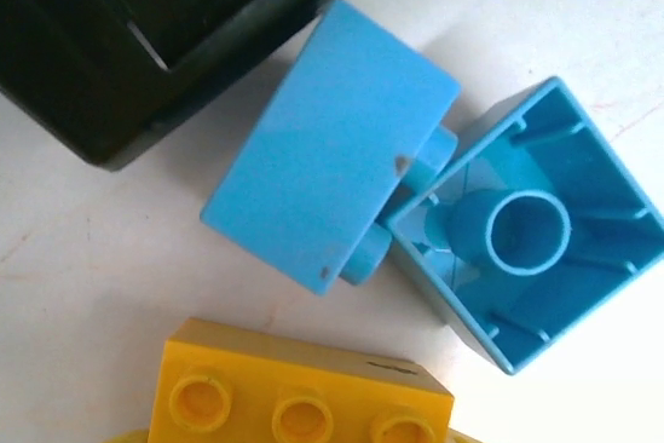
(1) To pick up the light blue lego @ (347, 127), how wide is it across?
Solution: I'd put it at 0.7 in.
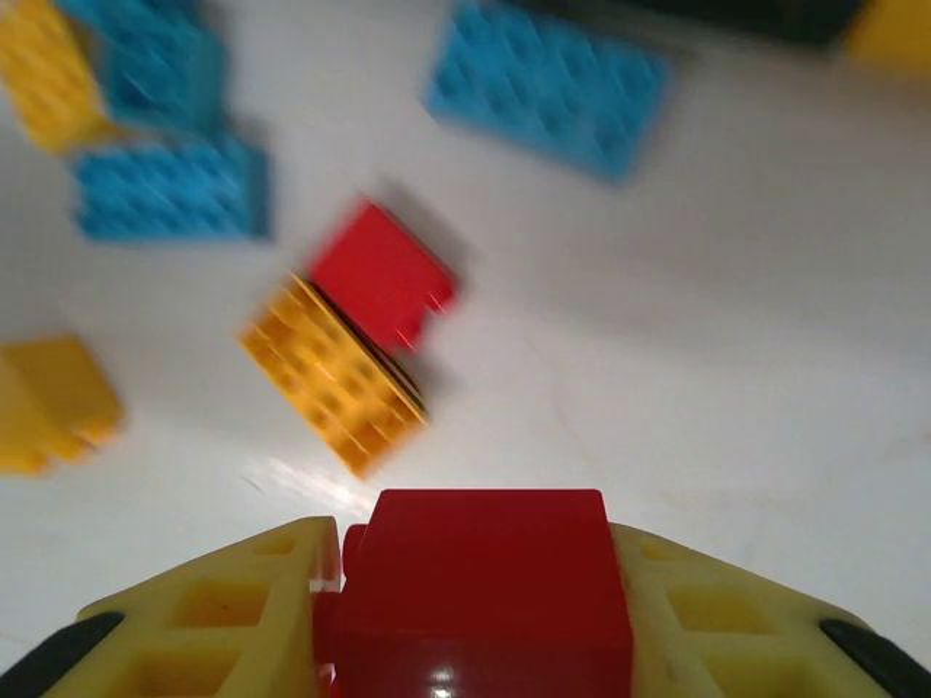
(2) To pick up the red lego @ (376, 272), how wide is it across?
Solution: I'd put it at 1.5 in.
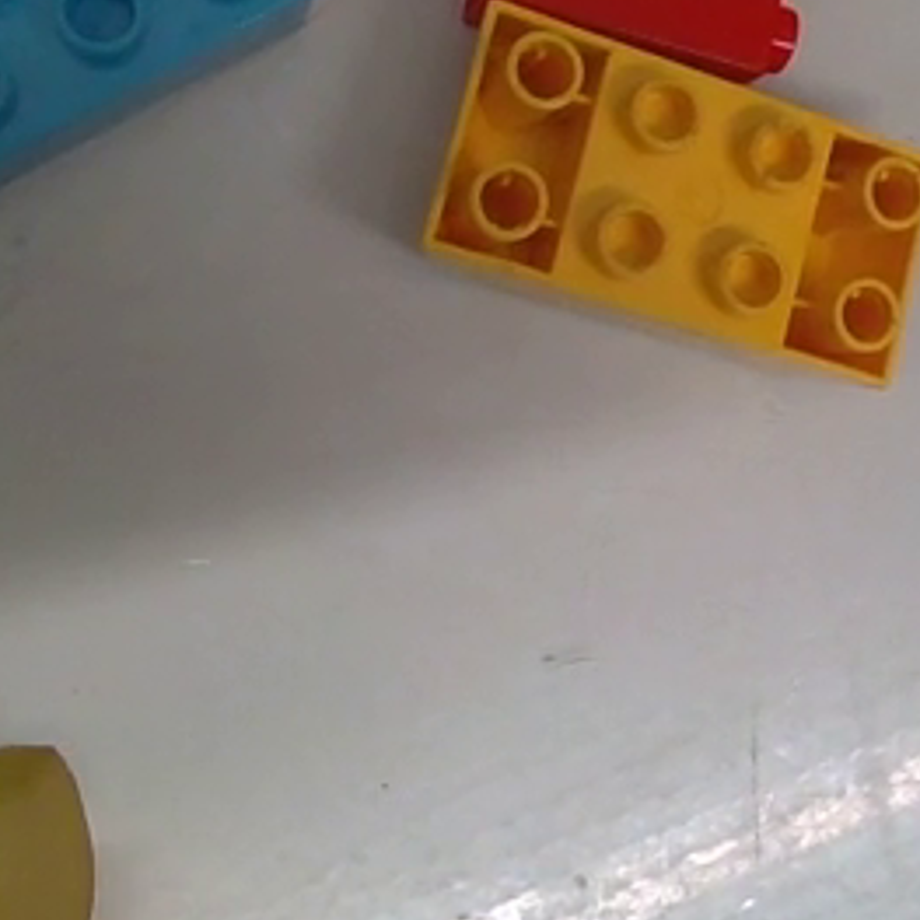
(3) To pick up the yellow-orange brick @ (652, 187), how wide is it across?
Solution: I'd put it at 1.2 in.
